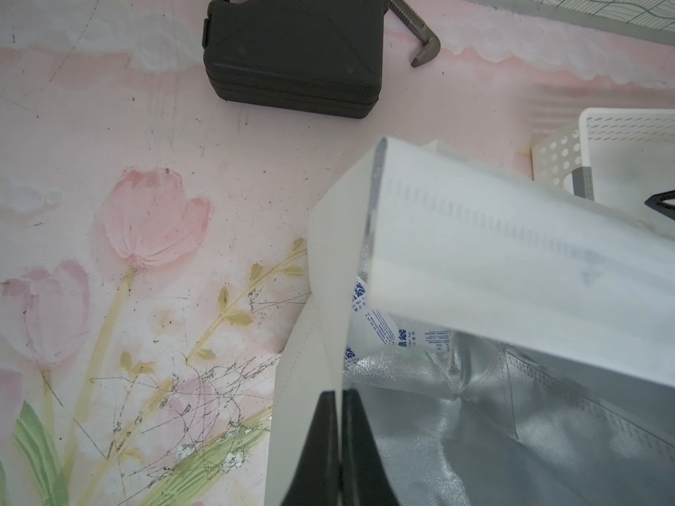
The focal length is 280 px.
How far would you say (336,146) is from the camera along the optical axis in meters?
0.36

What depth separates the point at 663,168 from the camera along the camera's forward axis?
0.44m

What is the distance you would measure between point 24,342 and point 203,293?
0.577 ft

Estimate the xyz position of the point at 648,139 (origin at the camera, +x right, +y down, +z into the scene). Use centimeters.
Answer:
(43.5, -14.8, 39.2)

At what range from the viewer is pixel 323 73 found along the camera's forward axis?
29.4 centimetres

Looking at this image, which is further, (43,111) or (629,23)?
(629,23)

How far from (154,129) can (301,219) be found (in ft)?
0.63

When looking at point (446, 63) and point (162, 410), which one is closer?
point (162, 410)

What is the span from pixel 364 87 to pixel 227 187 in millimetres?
188

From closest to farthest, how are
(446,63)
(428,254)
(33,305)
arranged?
(428,254), (33,305), (446,63)

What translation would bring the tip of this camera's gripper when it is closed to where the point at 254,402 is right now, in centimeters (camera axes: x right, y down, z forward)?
(-9.4, 11.0, 22.8)

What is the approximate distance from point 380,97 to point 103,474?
50.9cm

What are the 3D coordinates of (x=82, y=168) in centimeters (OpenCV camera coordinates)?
(-28.0, -8.6, 30.9)

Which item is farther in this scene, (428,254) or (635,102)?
(635,102)

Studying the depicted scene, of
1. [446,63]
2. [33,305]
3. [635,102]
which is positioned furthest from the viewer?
[635,102]

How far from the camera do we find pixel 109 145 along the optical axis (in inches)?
12.39

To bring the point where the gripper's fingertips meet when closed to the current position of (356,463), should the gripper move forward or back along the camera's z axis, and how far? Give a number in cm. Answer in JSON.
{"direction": "back", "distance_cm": 3.0}

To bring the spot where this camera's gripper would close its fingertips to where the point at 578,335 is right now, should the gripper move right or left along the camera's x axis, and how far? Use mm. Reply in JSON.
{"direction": "right", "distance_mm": 60}

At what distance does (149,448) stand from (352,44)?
0.46 metres

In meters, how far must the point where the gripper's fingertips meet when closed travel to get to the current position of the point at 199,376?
0.28

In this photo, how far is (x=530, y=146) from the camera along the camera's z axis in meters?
0.40

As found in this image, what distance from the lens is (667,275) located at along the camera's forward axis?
7.9 cm

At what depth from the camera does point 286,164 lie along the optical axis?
346 millimetres

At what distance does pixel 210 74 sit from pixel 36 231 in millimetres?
240

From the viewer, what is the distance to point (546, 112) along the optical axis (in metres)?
0.41

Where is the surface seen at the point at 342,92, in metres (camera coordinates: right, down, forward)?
(0.006, -0.165, 0.308)

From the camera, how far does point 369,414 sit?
31.9cm
